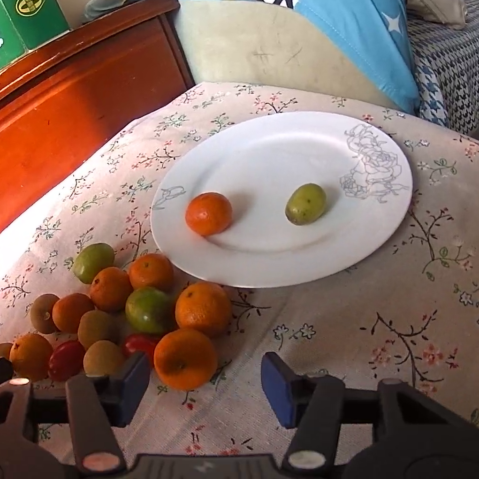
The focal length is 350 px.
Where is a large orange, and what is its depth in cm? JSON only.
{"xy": [186, 362], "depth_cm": 17.0}
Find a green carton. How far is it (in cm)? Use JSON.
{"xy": [3, 7], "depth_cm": 25.0}
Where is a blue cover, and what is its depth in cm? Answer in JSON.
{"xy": [353, 0], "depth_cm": 21.8}
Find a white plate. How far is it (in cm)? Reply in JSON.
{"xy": [256, 161], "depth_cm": 29.0}
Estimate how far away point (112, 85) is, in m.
0.404
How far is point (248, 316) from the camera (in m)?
0.202
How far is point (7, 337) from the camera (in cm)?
26.3
